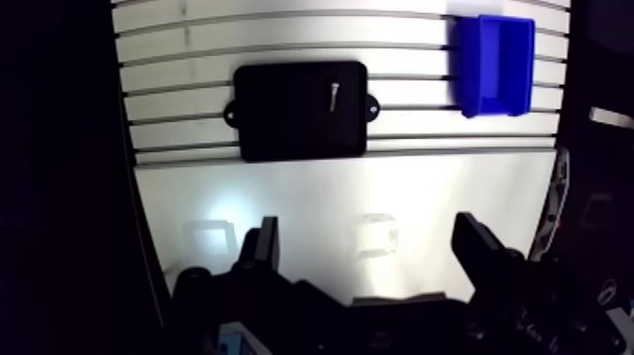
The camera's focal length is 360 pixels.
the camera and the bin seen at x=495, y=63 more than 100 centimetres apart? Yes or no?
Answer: No
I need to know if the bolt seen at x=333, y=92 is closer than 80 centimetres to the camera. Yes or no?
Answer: Yes
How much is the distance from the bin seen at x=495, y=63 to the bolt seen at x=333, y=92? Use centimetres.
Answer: Around 28.9 centimetres.
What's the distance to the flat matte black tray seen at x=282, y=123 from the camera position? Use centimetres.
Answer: 55.4 centimetres.
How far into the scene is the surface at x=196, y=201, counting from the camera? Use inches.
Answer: The depth is 24.0 inches.
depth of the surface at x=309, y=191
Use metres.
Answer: About 0.611 metres.
